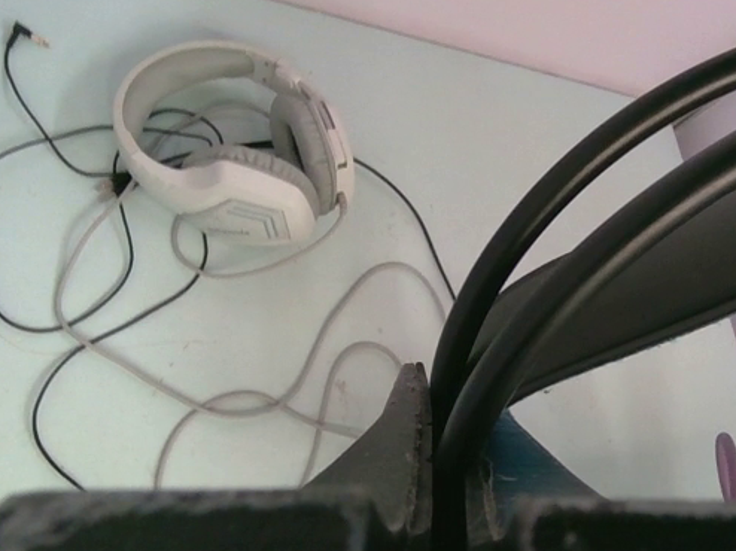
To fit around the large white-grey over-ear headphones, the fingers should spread 204 mm.
